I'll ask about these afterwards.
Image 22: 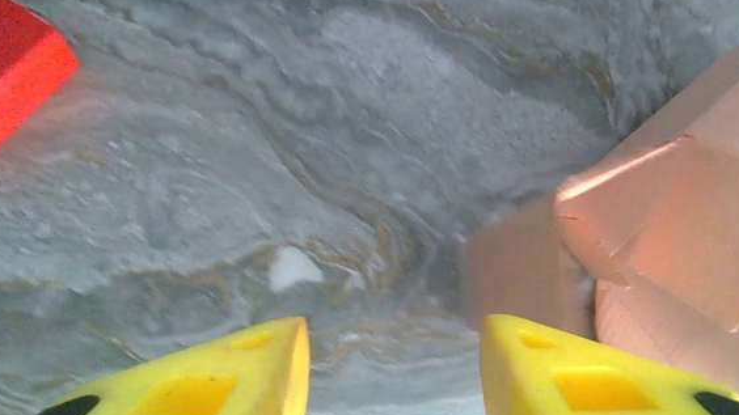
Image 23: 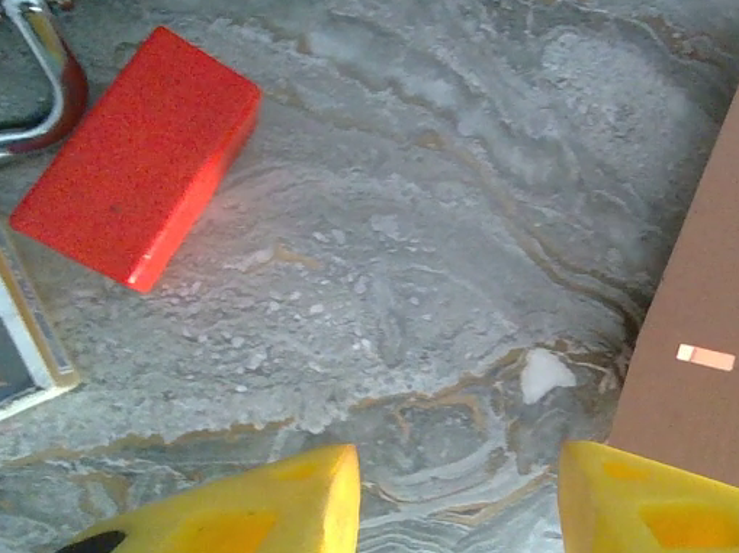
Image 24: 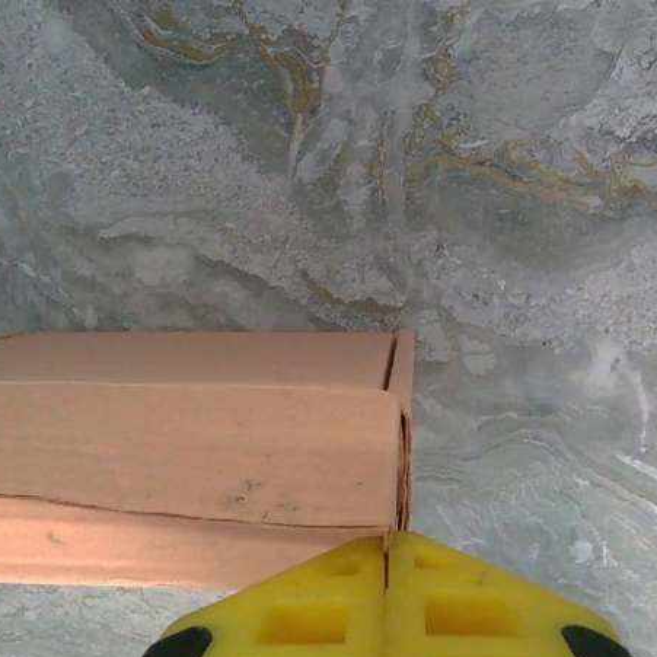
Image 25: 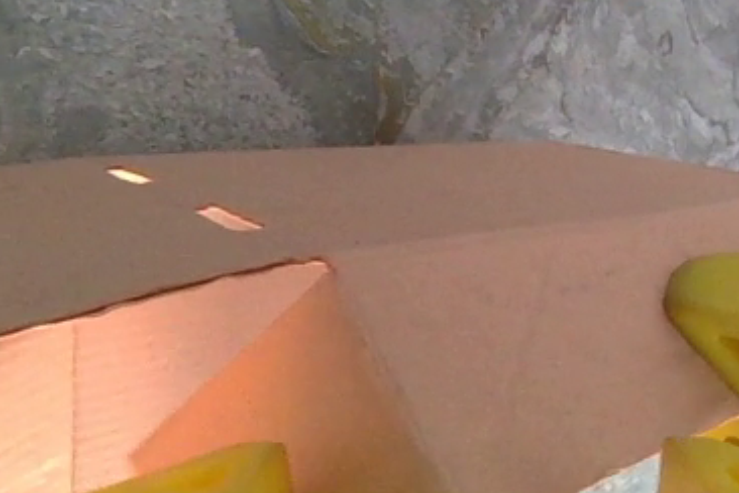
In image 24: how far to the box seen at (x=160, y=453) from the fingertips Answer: ~2.0 in.
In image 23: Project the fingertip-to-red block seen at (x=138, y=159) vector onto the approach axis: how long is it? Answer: ~2.5 in.
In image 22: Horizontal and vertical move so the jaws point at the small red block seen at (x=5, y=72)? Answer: 5.5 in left / 0.7 in up.
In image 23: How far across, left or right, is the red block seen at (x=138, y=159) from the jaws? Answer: 3.0 in left.
